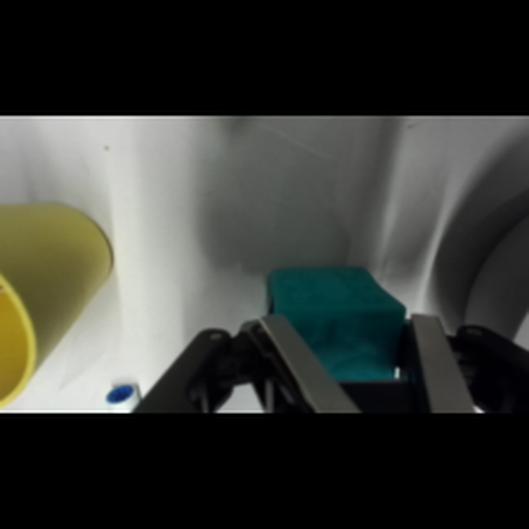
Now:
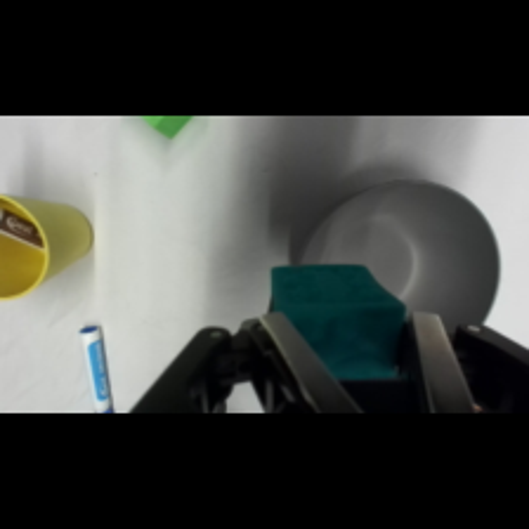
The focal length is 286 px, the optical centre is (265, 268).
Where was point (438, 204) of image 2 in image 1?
out of view
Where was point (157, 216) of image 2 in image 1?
[217, 217]
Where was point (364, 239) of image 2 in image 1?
out of view
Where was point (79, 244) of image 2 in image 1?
[91, 280]
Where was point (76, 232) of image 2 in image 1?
[85, 260]
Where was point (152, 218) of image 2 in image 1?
[209, 222]
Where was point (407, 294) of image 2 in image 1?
out of view
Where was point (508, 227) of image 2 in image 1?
out of view
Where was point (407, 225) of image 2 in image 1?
out of view
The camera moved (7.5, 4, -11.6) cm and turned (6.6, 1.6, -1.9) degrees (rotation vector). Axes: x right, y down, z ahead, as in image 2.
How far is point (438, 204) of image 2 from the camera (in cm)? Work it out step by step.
In image 1: out of view, so can't triangulate
Depth by eye ≈ 25.0 cm
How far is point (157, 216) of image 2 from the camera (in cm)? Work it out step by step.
In image 1: (217, 217)
Lens distortion: small
With the camera's turn undone = (217, 217) rotated by (-6.6, -1.6, 1.9) degrees = (211, 249)
Disparity in x = 211 - 157 = 54 px
Pixels from centre = 211 - 265 = -54 px
Depth = (focal length · move right - pixels from centre · move ahead) / disparity = (286 · 7.5 - (-54) · (-11.6)) / 54 = (2145 - 626.4) / 54 = 1518.6 / 54 = 28.1 cm
